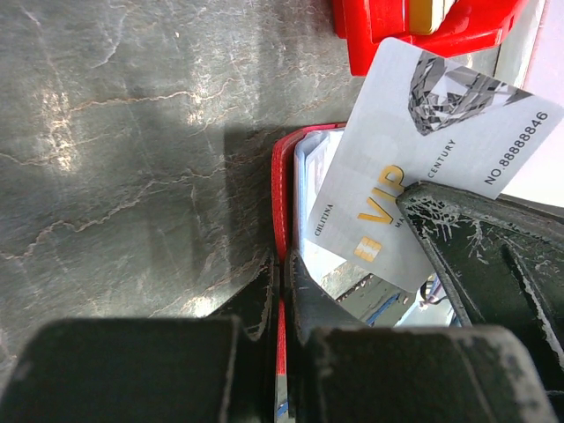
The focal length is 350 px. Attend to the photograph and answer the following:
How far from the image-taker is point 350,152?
0.123 m

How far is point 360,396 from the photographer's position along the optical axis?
1.15 inches

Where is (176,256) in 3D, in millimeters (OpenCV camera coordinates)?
(-47, 19, 147)

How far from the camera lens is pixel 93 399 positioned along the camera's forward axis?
0.029m

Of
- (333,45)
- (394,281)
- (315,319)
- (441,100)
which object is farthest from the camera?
(333,45)

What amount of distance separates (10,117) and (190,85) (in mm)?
58

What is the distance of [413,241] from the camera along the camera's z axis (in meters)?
0.130

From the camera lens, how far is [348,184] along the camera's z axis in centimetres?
13.0

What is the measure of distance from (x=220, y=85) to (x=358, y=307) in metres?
0.261

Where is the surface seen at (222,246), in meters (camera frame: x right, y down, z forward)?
(-0.031, 0.016, 0.166)

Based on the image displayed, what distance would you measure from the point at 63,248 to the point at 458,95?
13.1cm

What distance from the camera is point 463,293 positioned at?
12.3 cm

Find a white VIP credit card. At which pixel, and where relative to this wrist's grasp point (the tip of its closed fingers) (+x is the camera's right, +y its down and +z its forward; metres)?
(432, 142), offset (0.048, -0.042, -0.040)

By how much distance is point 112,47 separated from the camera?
10.5 centimetres

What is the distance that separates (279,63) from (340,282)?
0.607 feet

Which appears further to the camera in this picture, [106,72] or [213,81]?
[213,81]

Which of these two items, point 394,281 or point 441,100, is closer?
point 441,100

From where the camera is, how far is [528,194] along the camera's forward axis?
0.680m
